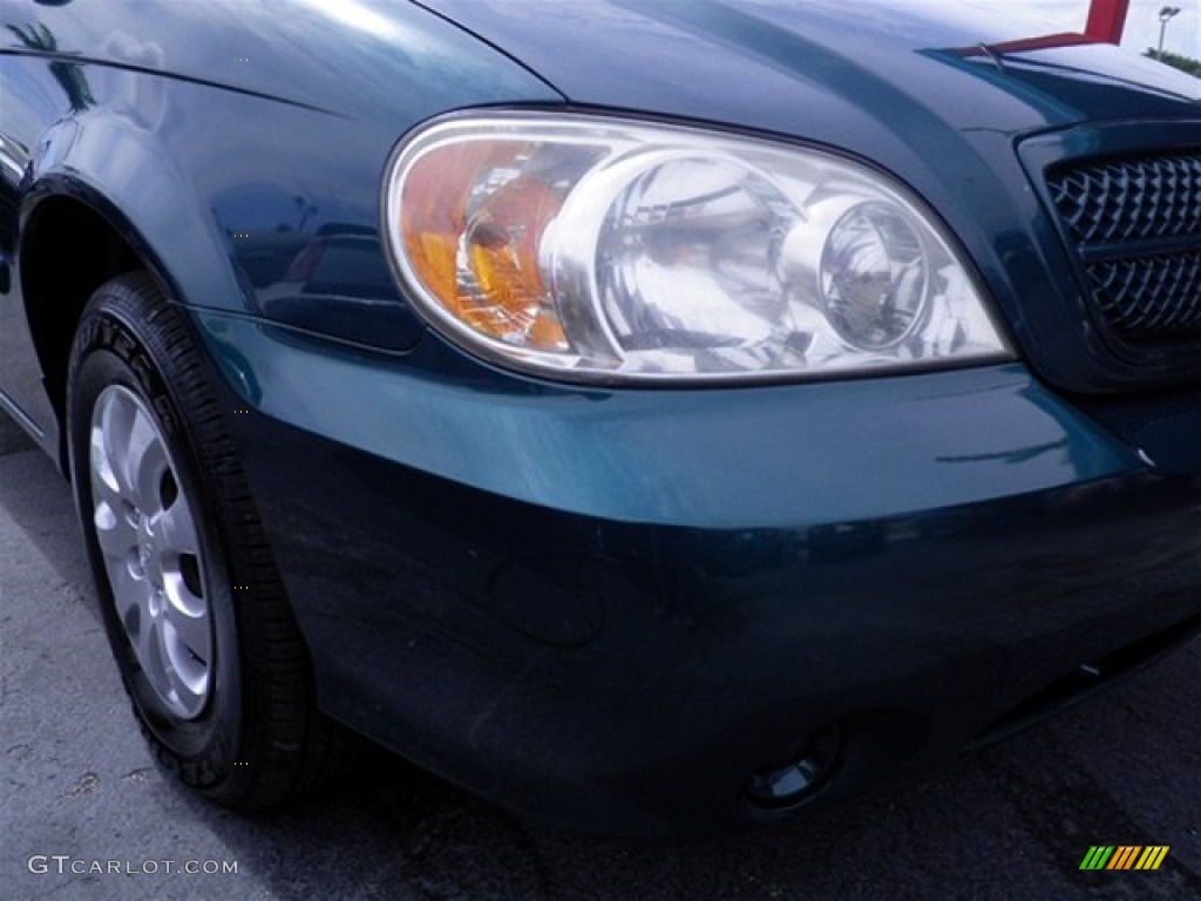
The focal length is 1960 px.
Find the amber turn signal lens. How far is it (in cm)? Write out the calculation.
Location: (483, 241)
Edge pixels: (445, 147), (527, 346)
Size in pixels = √((527 − 445)² + (346 − 147)²) = 215 px
Actual size ≈ 20.8 cm
Depth = focal length × actual size ÷ size in pixels = 1960 × 20.8 ÷ 215 = 189.6 cm
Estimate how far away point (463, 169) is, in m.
1.903
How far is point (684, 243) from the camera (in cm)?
189.1
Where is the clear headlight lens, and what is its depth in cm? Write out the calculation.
Location: (672, 252)
Edge pixels: (385, 214), (981, 296)
Size in pixels = √((981 − 385)² + (296 − 214)²) = 602 px
Actual size ≈ 58.1 cm
Depth = focal length × actual size ÷ size in pixels = 1960 × 58.1 ÷ 602 = 189.2 cm
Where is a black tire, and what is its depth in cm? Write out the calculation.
Location: (187, 561)
Edge pixels: (103, 288), (265, 806)
Size in pixels = √((265 − 103)² + (806 − 288)²) = 543 px
Actual size ≈ 62.8 cm
Depth = focal length × actual size ÷ size in pixels = 1960 × 62.8 ÷ 543 = 226.7 cm
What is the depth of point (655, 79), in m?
1.943
